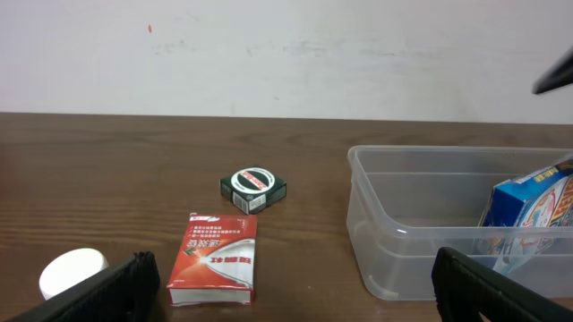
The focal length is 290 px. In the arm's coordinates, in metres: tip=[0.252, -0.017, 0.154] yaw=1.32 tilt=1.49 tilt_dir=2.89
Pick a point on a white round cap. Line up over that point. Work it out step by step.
White round cap: pixel (82, 262)
Where the gripper would land: below the image
Error right in the image ≈ -0.112 m
Error up in the image ≈ 0.045 m
Image right, in the arm's axes = (cos(yaw), sin(yaw)) = (cos(1.32), sin(1.32)) = (0.248, 0.969)
Image up, in the arm's axes = (-sin(yaw), cos(yaw)) = (-0.969, 0.248)
Move = error right × image right + error up × image up = -0.112 × (0.248, 0.969) + 0.045 × (-0.969, 0.248) = (-0.071, -0.097) m
New position = tip + move = (0.252, -0.017) + (-0.071, -0.097) = (0.181, -0.114) m
Length of the move = √((-0.071)² + (-0.097)²) = 0.120 m
Lined up already (within 0.02 m)? 0.120 ≥ 0.02, so no
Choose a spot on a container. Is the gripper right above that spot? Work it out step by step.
Container: pixel (423, 186)
Where the gripper would land: below the image
Error right in the image ≈ 0.163 m
Error up in the image ≈ 0.211 m
Image right, in the arm's axes = (cos(yaw), sin(yaw)) = (cos(1.32), sin(1.32)) = (0.248, 0.969)
Image up, in the arm's axes = (-sin(yaw), cos(yaw)) = (-0.969, 0.248)
Move = error right × image right + error up × image up = 0.163 × (0.248, 0.969) + 0.211 × (-0.969, 0.248) = (-0.164, 0.210) m
New position = tip + move = (0.252, -0.017) + (-0.164, 0.210) = (0.088, 0.193) m
Length of the move = √((-0.164)² + 0.210²) = 0.266 m
Lined up (within 0.02 m)? 0.266 ≥ 0.02, so no
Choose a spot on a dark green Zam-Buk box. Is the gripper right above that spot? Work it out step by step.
Dark green Zam-Buk box: pixel (253, 188)
Where the gripper would land: below the image
Error right in the image ≈ -0.035 m
Error up in the image ≈ 0.230 m
Image right, in the arm's axes = (cos(yaw), sin(yaw)) = (cos(1.32), sin(1.32)) = (0.248, 0.969)
Image up, in the arm's axes = (-sin(yaw), cos(yaw)) = (-0.969, 0.248)
Move = error right × image right + error up × image up = -0.035 × (0.248, 0.969) + 0.230 × (-0.969, 0.248) = (-0.232, 0.023) m
New position = tip + move = (0.252, -0.017) + (-0.232, 0.023) = (0.020, 0.006) m
Length of the move = √((-0.232)² + 0.023²) = 0.233 m
Lined up (within 0.02 m)? 0.233 ≥ 0.02, so no
